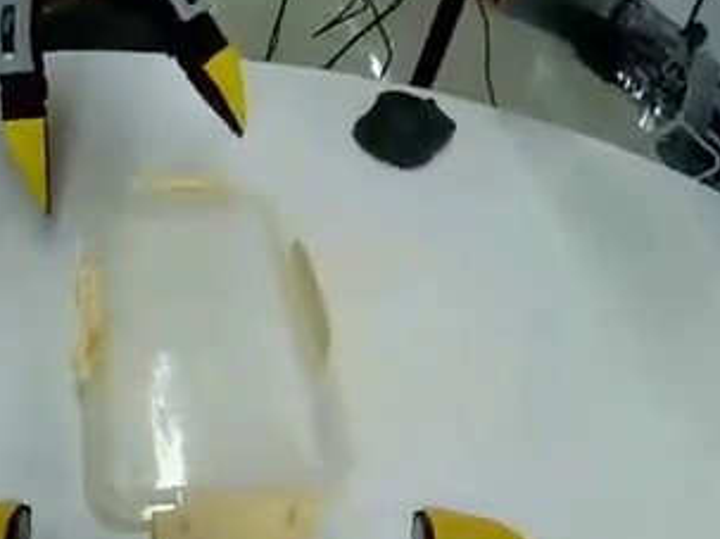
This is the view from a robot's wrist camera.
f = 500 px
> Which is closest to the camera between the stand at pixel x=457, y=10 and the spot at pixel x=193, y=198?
spot at pixel x=193, y=198
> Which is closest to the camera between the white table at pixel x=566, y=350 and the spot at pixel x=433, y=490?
spot at pixel x=433, y=490
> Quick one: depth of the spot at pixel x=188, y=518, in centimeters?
17
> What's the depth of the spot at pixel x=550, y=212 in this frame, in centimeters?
41
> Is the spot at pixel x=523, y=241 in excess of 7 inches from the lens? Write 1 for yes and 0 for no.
1
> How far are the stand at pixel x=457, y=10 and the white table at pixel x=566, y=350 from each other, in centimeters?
55
